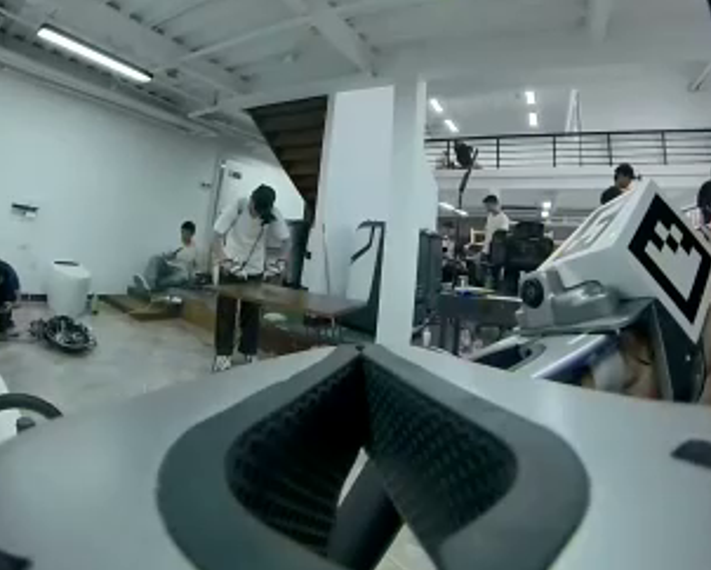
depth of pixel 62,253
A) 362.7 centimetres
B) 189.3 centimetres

A

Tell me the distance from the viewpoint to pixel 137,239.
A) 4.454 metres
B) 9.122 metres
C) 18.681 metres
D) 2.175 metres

A

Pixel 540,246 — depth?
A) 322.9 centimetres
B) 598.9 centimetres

A

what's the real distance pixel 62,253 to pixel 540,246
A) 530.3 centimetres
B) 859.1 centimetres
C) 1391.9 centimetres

A

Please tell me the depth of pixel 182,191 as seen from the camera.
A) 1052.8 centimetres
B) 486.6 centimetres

B

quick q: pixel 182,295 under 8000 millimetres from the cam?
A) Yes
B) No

A

